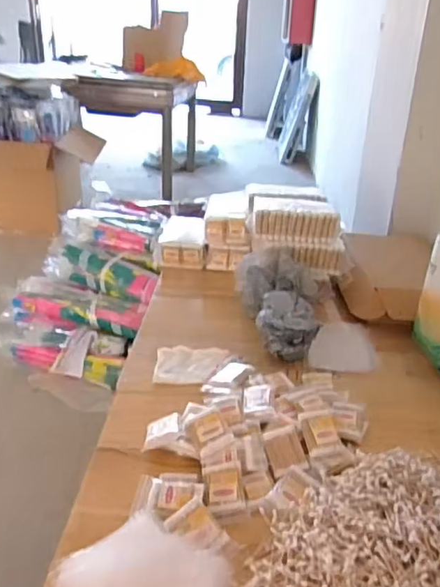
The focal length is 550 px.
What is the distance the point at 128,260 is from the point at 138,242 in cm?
6.6

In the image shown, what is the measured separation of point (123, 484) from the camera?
0.756 meters

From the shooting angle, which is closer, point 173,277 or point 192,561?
point 192,561

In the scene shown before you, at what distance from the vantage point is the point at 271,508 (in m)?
0.695

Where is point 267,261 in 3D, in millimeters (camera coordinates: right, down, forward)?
(102, -66, 1145)

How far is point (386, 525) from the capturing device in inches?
23.77

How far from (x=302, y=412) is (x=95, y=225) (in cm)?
121.7

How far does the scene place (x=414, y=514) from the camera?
24.09 inches

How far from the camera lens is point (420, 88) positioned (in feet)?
4.191

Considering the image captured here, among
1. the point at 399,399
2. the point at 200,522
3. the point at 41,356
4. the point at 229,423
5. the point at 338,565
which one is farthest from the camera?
the point at 41,356

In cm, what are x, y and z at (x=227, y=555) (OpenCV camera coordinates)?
(1.1, 31.8, 66.1)

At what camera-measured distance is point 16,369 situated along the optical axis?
1.839 meters

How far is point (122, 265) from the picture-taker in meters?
1.754

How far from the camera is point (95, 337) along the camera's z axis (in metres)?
1.675

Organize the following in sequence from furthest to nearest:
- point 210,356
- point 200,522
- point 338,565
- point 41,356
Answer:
point 41,356
point 210,356
point 200,522
point 338,565

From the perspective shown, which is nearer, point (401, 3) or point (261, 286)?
point (261, 286)

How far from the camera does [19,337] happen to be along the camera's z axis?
1.728 metres

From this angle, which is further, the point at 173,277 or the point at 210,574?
the point at 173,277

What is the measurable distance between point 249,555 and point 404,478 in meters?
0.214

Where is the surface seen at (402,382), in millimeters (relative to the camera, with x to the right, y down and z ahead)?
(326, 159, 940)

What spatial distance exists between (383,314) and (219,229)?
45.9cm

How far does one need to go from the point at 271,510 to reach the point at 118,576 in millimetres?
197

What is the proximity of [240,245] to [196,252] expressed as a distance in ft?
0.357
